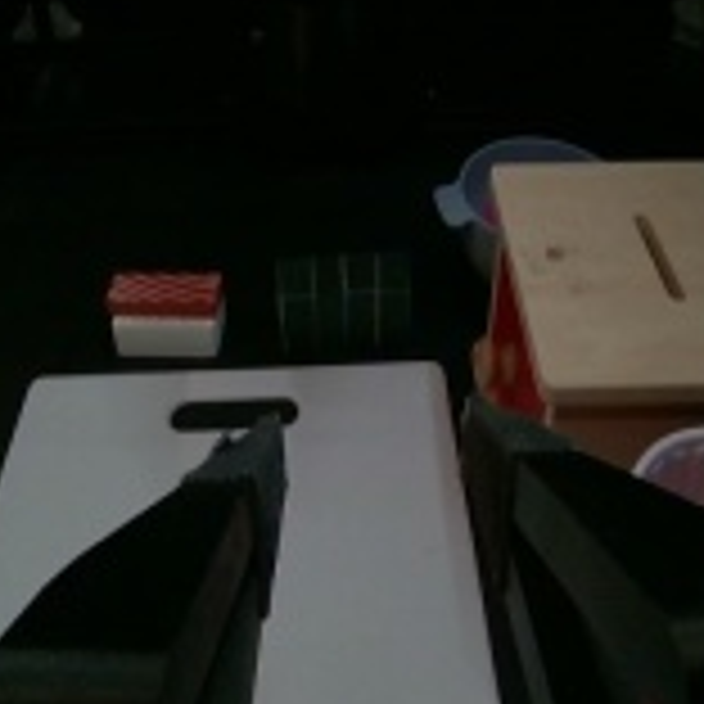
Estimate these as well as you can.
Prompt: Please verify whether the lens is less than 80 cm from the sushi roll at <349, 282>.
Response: Yes

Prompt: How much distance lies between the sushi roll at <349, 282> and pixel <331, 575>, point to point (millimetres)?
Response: As the crow flies, the sushi roll at <349, 282> to pixel <331, 575> is 158 mm.

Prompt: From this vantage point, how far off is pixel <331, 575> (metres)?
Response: The camera is separated from pixel <331, 575> by 0.367 m.

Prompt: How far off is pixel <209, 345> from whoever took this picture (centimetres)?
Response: Seen from the camera, pixel <209, 345> lies at a depth of 47.6 cm.

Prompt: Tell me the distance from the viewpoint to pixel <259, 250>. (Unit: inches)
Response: The distance from the camera to pixel <259, 250> is 22.1 in.

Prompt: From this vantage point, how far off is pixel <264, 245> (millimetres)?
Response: The distance from the camera to pixel <264, 245> is 564 mm.

